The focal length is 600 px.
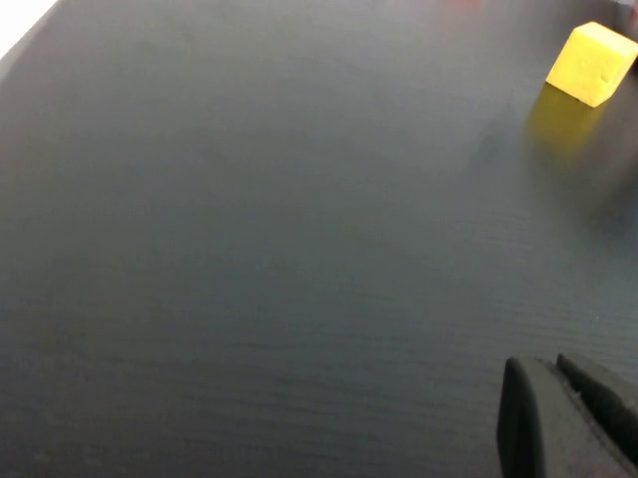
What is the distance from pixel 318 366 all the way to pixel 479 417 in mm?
60

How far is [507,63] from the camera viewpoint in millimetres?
415

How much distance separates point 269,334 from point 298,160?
0.109m

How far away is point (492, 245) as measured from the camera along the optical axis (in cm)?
27.7

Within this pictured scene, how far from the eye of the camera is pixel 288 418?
0.201 meters

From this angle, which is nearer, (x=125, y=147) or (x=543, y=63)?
(x=125, y=147)

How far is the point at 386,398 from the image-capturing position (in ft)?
0.694

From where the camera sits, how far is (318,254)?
10.03 inches

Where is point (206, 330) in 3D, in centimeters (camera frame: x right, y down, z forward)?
(-3.9, 3.0, 21.8)

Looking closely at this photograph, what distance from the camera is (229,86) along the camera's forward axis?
33.9 cm

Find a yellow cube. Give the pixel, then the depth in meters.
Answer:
(591, 64), 0.373 meters

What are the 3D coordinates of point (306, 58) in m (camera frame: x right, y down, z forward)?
(-0.005, -0.118, 0.376)

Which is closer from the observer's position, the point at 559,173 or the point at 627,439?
the point at 627,439

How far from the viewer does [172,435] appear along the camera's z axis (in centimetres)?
19.1

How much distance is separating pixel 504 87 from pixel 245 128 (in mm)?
181

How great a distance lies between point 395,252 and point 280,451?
0.344 feet

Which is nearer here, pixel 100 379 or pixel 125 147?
pixel 100 379

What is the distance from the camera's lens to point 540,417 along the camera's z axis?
0.286ft
